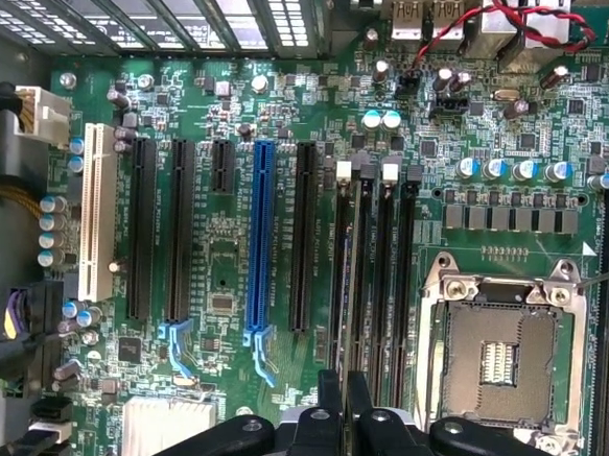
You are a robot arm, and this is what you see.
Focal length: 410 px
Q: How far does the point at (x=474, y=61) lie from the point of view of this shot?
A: 7.7 in
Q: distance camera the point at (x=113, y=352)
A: 8.4 in
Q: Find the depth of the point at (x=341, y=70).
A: 7.9 in
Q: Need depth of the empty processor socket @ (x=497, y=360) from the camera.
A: 7.7 in
